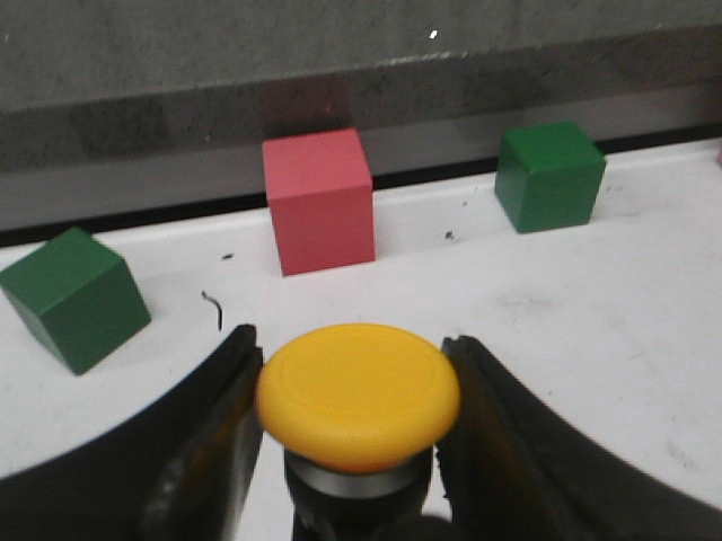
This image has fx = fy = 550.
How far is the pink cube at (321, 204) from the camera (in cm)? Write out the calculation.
Real span ≈ 8.4 cm
Edge pixels: (310, 134), (332, 267)
Span in the image = √((332 - 310)² + (267 - 134)²) = 135 px
Distance from the camera = focal length · real span / span in the image = 550 · 8.4 / 135 = 34.2 cm
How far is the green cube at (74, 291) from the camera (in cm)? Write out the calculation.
Real span ≈ 6.6 cm
Edge pixels: (44, 246), (112, 349)
Span in the image = √((112 - 44)² + (349 - 246)²) = 123 px
Distance from the camera = focal length · real span / span in the image = 550 · 6.6 / 123 = 29.5 cm
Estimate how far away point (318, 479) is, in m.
0.093
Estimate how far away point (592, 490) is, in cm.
6.6
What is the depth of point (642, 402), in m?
0.268
